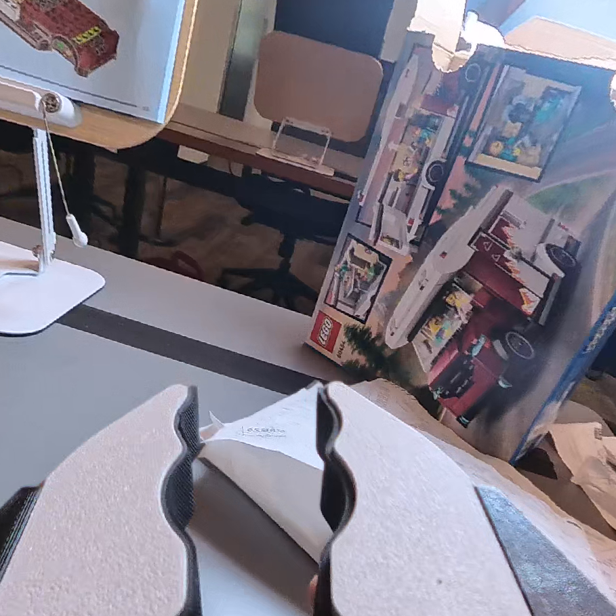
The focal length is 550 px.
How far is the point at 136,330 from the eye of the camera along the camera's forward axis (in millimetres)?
465

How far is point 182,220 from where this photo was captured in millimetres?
3704

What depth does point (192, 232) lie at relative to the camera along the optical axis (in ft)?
11.571

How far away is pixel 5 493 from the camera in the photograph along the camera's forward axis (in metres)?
0.253

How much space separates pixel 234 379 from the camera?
1.431 feet

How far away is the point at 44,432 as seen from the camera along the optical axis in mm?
306

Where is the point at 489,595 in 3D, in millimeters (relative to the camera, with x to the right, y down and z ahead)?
(24, 40, 70)

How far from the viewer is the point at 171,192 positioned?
4.313 metres

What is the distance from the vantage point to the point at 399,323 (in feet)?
1.557

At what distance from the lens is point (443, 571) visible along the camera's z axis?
73 mm

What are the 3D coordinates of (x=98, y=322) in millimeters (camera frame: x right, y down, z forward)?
(-181, 19, 459)
